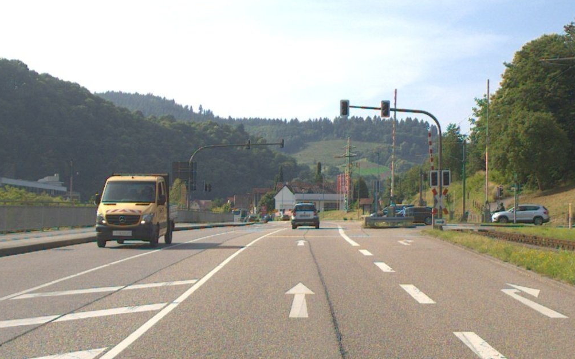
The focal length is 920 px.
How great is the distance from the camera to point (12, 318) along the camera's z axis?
11413 millimetres

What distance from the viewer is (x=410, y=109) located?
4592 cm

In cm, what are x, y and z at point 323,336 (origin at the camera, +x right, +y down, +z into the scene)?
(40, 164, 1006)

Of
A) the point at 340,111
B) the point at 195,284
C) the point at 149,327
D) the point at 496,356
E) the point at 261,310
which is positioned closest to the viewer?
the point at 496,356

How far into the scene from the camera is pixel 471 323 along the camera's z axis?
11.1m

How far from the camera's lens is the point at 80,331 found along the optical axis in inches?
408

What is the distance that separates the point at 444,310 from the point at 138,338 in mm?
4517

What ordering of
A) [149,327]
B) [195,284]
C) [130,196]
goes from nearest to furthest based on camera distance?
[149,327] < [195,284] < [130,196]

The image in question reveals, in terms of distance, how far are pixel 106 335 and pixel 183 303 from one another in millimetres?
3106

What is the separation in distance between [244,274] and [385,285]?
3566 mm

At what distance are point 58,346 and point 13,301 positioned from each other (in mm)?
4362

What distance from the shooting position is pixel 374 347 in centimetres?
942

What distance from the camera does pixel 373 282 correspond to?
1650 centimetres

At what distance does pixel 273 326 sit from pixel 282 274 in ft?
25.0

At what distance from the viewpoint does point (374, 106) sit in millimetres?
46080

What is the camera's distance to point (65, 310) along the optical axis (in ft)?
40.1

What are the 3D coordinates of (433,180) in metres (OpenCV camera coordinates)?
(7.27, 0.06, 45.71)

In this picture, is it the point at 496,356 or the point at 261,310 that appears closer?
the point at 496,356

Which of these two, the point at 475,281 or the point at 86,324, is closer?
the point at 86,324

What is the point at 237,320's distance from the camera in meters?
11.4

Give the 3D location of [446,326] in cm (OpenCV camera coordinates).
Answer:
(187, 165, 1076)

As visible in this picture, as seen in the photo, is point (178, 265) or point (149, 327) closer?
point (149, 327)

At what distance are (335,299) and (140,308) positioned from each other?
2.98 meters
